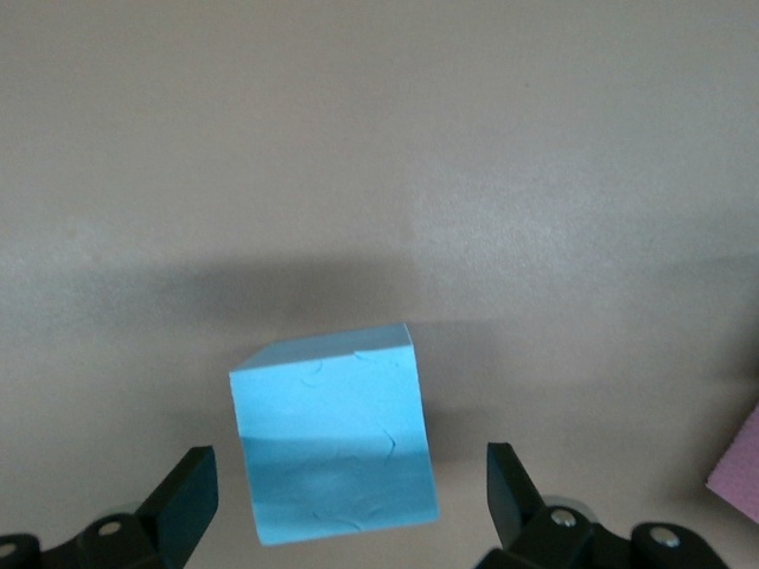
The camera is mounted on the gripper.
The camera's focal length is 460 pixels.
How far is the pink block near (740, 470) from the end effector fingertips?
6.7 inches

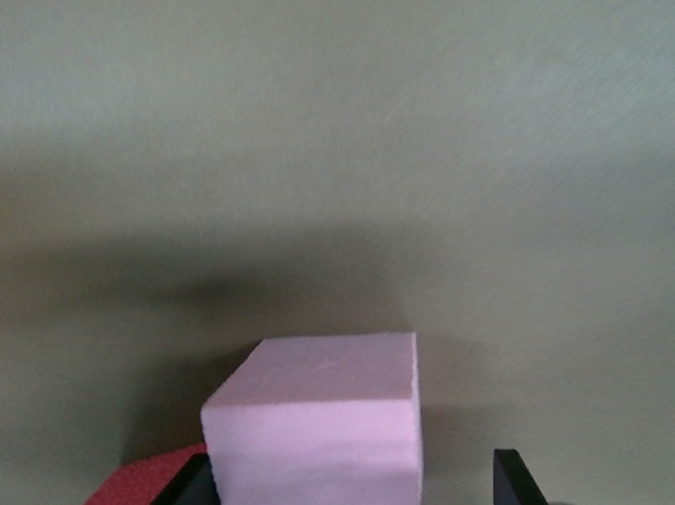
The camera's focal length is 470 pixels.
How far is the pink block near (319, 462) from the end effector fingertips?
1.5 inches

